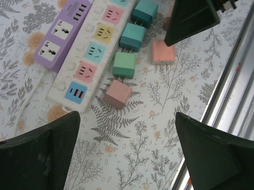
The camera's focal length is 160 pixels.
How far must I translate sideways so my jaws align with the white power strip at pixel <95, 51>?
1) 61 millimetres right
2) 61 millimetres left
2)

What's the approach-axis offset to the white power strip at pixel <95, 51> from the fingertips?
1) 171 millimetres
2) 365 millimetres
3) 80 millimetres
1)

